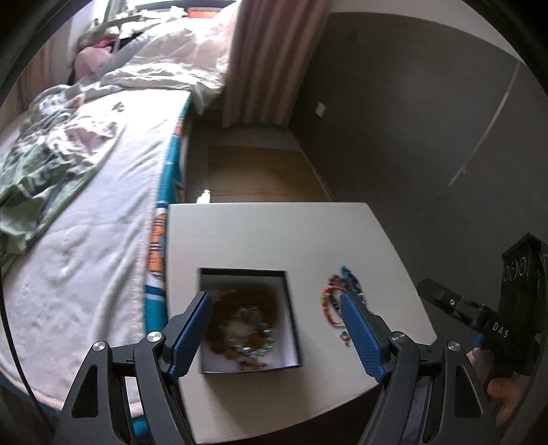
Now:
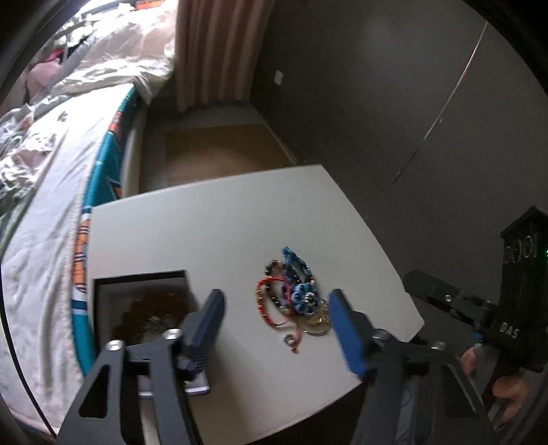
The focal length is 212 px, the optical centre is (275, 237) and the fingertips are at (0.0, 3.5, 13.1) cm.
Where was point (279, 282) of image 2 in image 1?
[339, 291]
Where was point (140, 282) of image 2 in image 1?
[234, 276]
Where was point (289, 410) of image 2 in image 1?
[340, 393]
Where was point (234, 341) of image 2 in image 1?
[304, 333]
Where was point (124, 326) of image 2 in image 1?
[213, 314]
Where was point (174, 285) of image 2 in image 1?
[266, 283]
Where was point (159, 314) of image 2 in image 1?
[247, 307]
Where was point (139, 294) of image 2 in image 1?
[226, 287]
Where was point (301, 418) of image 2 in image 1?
[347, 400]
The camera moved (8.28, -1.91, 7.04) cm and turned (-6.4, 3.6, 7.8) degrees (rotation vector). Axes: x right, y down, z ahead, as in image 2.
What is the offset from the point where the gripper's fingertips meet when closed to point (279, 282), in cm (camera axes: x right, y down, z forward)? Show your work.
Match in image 1: (339, 291)
Lens distortion: too large to triangulate
Depth ≈ 26.1 cm
Right of the camera = (x - centre x) · depth / focal length = (279 - 275) · 26.1 / 212 = 0.5 cm
Down from the camera = (y - centre y) · depth / focal length = (282 - 237) · 26.1 / 212 = 5.5 cm
Offset = (right, down, depth) - fingertips = (0.5, 5.5, 26.1) - (0.0, 3.5, 13.1) = (0.5, 2.0, 13.0) cm
Between the fingers? no
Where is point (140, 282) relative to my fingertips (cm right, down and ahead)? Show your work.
Match in image 1: (234, 276)
Lens distortion: too large to triangulate
Depth ≈ 17.2 cm
Right of the camera ≈ -13.0 cm
Down from the camera ≈ 4.3 cm
Offset = (right, down, depth) - fingertips = (-13.0, 4.3, 17.2) - (0.0, 3.5, 13.1) = (-13.0, 0.8, 4.1) cm
Between the fingers? no
